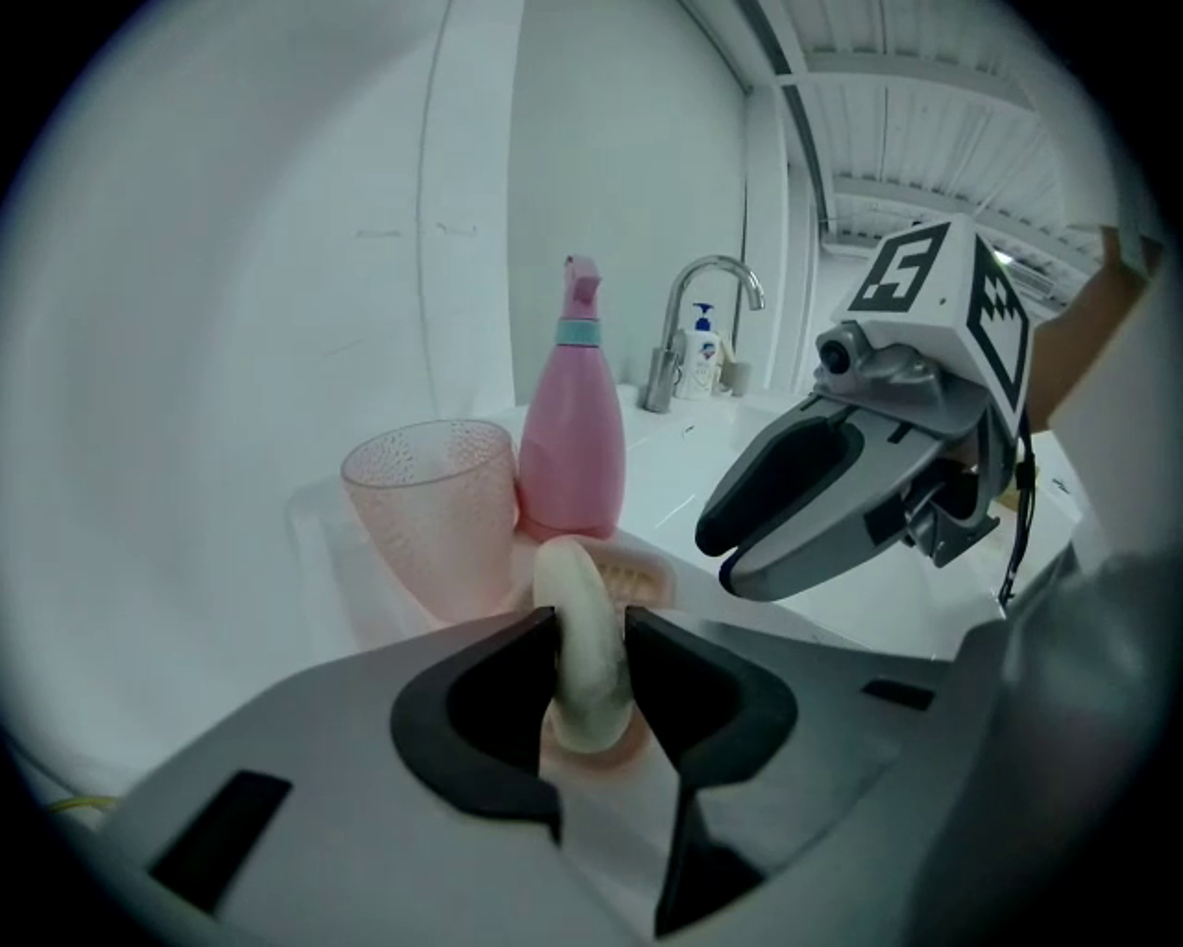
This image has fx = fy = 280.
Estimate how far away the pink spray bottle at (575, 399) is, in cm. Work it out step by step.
Physical span ≈ 5.4 cm
Opposite edges: (533, 399), (618, 399)
Apparent span = 618 − 533 = 85 px
Distance from the camera = focal length × physical span ÷ apparent span = 280 × 5.4 ÷ 85 = 17.8 cm
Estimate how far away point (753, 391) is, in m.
0.808
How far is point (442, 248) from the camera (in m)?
0.200
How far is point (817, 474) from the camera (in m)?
0.132
